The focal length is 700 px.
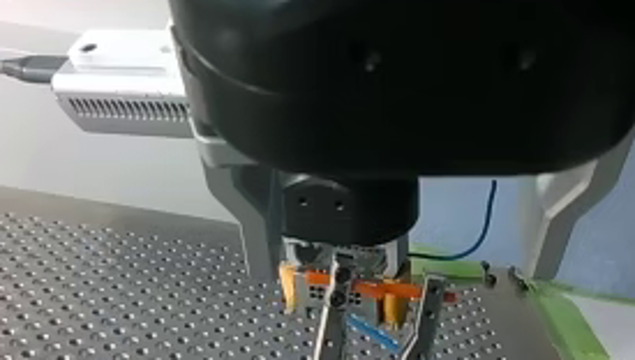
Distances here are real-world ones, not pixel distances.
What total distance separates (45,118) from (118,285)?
682 millimetres

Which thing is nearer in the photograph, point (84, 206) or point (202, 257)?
point (202, 257)

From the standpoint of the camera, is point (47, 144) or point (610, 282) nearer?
point (610, 282)

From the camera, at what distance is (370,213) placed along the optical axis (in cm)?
31.7

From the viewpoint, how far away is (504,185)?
871 mm

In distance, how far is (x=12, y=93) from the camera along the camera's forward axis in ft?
3.61

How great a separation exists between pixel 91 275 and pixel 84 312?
0.187 feet

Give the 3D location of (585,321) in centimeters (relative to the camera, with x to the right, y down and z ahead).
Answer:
(22.7, 12.0, 57.9)

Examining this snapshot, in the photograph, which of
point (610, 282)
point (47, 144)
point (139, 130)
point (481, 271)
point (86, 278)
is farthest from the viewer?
point (47, 144)

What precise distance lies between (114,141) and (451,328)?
2.469 ft

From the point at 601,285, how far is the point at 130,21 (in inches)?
37.48

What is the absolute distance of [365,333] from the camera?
493mm

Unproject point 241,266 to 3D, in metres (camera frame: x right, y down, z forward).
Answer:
(-0.062, 0.071, 0.573)

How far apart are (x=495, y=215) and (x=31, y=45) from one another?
0.79 metres

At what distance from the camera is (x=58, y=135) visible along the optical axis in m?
1.12

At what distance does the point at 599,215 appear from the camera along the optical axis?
800 mm

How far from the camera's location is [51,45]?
1176 mm

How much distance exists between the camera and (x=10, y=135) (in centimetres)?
112.1

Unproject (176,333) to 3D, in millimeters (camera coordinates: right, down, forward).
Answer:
(-92, 101, 458)

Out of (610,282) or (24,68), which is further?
(610,282)

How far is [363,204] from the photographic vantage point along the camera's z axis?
1.033ft

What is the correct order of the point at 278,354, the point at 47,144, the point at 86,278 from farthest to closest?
the point at 47,144, the point at 86,278, the point at 278,354

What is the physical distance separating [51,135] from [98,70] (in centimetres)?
92.8
